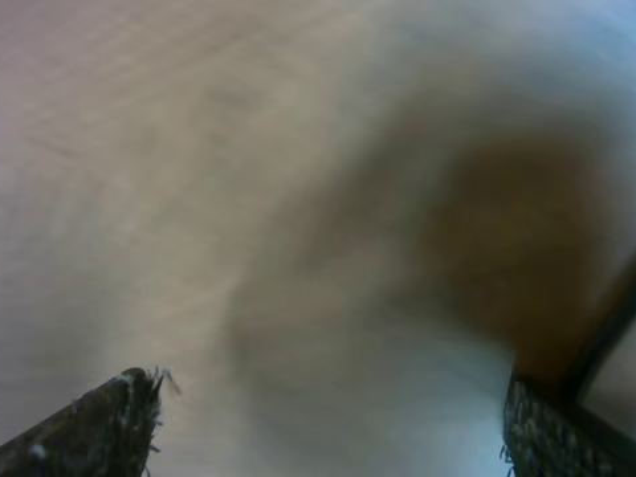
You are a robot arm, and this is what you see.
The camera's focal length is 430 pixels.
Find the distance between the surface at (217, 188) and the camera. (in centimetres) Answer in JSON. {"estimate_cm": 12.2}
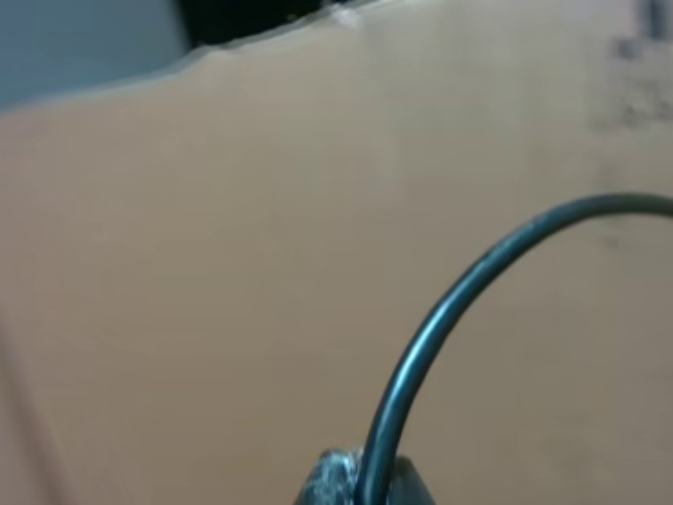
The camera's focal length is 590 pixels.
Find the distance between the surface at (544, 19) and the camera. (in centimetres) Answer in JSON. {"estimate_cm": 43.3}
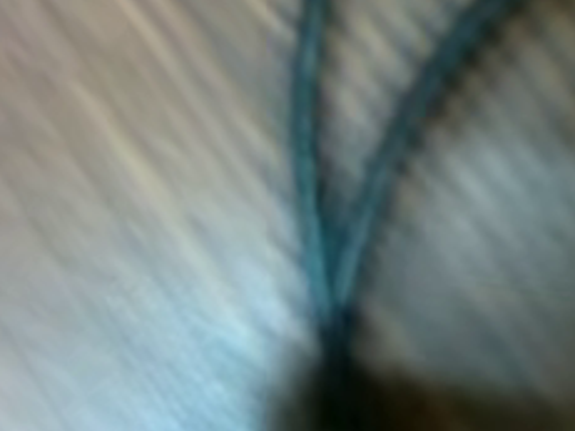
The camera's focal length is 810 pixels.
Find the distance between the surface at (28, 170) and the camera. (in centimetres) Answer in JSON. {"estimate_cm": 13.0}
